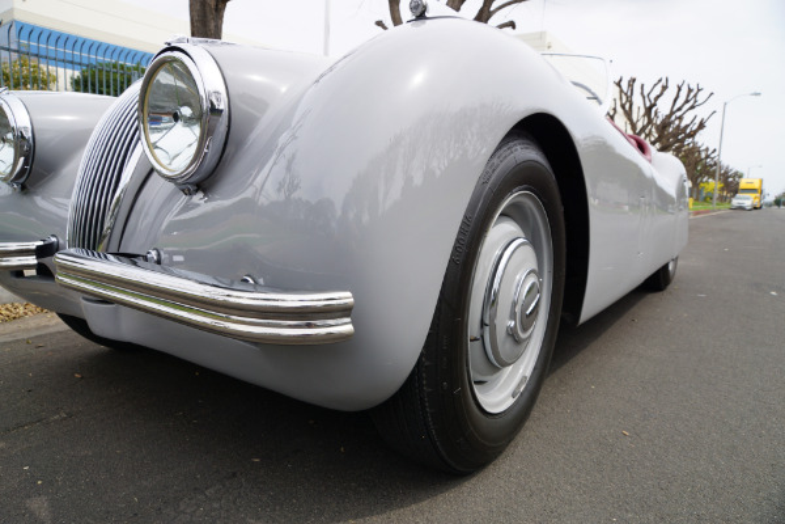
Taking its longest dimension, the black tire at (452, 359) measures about 0.63 meters.
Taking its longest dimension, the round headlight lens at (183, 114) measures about 0.25 meters.
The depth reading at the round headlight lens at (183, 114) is 1.31 meters.
